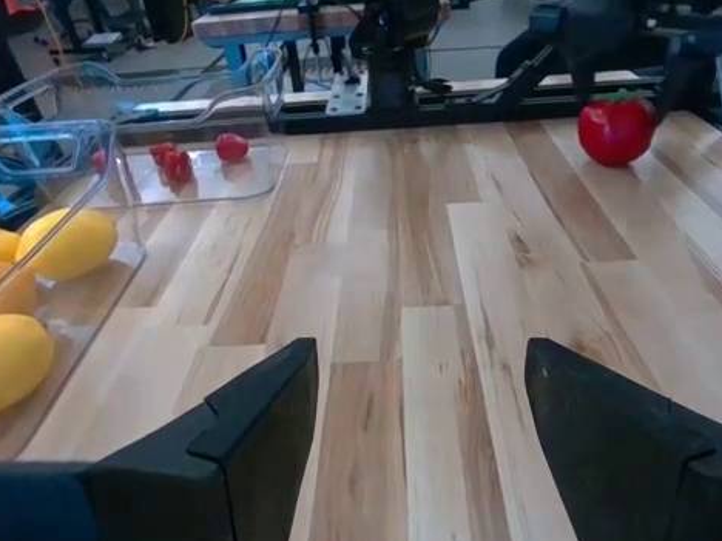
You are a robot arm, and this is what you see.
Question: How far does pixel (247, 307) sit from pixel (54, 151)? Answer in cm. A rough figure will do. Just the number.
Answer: 22

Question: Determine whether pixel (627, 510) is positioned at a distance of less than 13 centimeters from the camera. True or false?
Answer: True

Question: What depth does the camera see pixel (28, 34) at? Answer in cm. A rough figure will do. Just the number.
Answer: 478

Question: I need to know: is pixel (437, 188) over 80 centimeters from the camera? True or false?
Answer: False

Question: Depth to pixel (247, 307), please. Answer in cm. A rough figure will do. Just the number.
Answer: 35

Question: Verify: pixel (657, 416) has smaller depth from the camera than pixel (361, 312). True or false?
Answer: True

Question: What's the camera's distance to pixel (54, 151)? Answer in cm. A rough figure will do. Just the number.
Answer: 42

